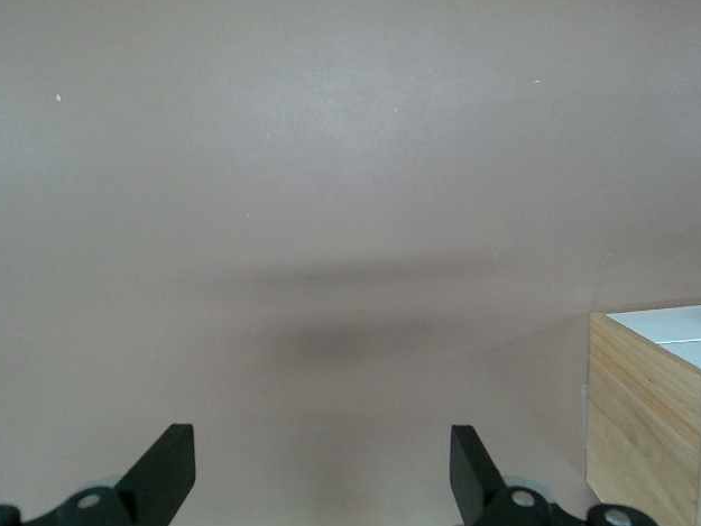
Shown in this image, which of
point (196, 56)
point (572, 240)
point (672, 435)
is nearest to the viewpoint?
point (672, 435)

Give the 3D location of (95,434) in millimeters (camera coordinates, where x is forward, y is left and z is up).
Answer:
(611, 363, -245)

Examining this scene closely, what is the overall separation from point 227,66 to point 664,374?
575mm

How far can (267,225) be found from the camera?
544 mm

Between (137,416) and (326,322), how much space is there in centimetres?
30.4

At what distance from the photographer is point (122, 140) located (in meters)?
0.525

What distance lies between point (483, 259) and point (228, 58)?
39.0cm

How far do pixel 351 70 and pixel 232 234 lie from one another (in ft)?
0.799

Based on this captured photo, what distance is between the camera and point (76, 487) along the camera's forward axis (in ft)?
2.065

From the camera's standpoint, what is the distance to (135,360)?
0.586m

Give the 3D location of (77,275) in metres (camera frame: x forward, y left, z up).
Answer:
(0.562, 0.355, -0.016)

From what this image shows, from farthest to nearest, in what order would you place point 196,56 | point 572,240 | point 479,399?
point 479,399 > point 572,240 > point 196,56

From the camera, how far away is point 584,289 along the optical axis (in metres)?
0.555

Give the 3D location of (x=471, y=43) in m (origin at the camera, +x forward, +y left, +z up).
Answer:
(0.496, -0.138, 0.250)

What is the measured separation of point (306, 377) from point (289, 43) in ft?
1.365

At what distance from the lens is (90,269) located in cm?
56.0

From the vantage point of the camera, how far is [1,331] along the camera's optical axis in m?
0.580

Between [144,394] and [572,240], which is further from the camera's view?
[144,394]

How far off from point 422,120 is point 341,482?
507 mm

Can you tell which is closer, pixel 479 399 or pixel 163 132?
pixel 163 132

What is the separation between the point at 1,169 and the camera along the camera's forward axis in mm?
534

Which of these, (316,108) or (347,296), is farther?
(347,296)

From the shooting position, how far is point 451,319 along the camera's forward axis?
0.566 m
